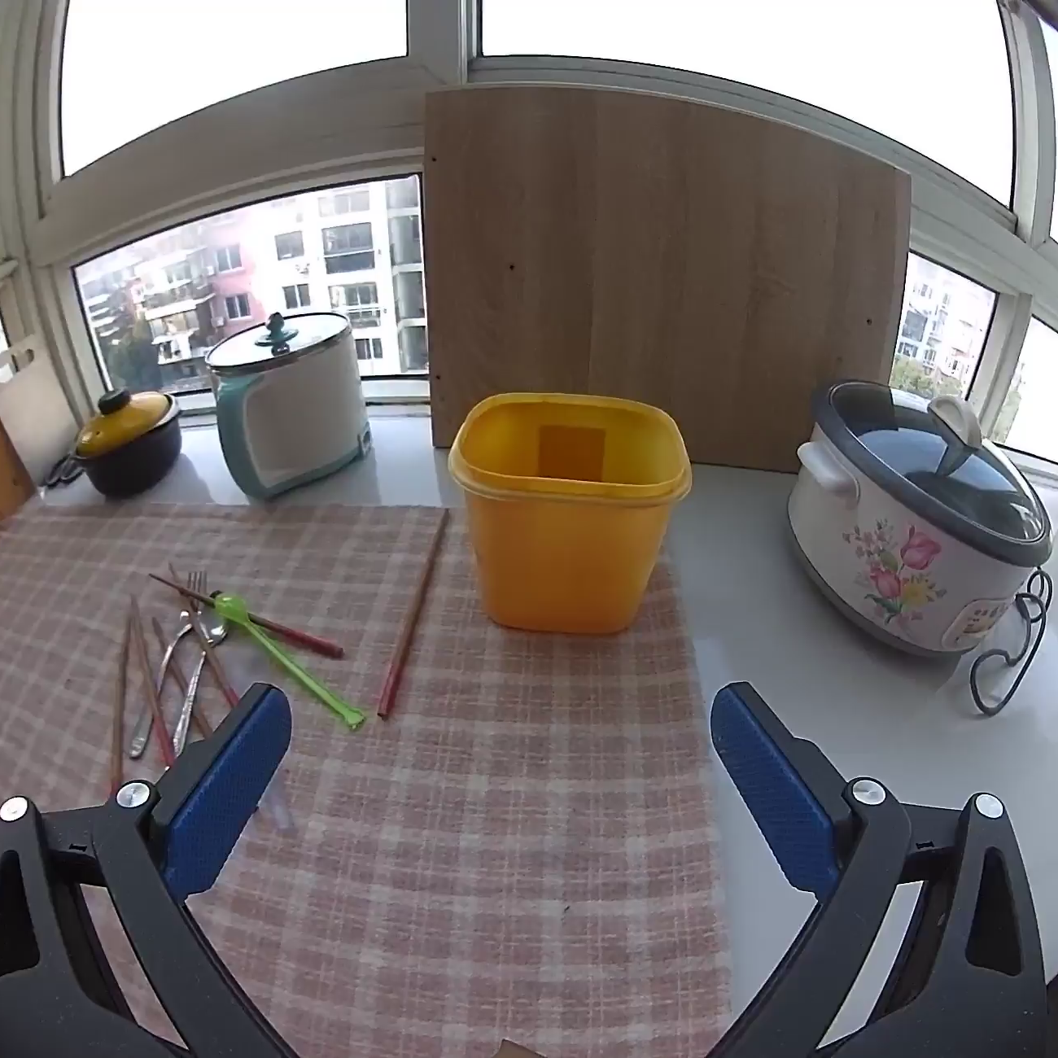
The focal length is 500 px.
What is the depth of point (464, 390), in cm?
52.7
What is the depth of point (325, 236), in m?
0.532
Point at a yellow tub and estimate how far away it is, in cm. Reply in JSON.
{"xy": [566, 512], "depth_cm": 27.6}
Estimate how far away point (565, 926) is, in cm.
20.9
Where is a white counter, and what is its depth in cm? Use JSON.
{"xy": [756, 636], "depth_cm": 36.0}
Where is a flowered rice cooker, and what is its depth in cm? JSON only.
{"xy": [919, 536], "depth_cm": 26.3}
